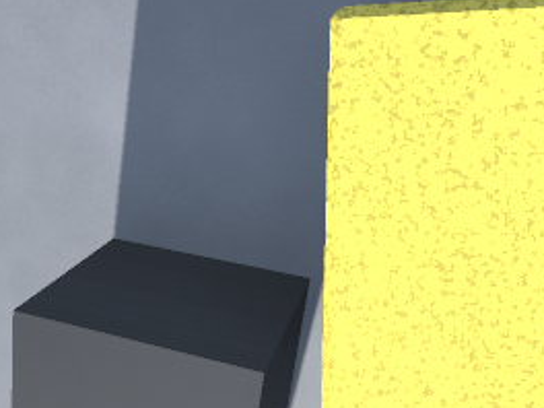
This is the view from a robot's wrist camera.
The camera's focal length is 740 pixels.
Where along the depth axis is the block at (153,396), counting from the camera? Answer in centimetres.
about 14.7cm
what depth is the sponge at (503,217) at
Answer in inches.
about 5.5in
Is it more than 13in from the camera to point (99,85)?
no
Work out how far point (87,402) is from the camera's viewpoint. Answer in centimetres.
about 15.1cm
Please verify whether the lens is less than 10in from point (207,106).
yes
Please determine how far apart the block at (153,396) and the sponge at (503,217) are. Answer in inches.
about 2.9in
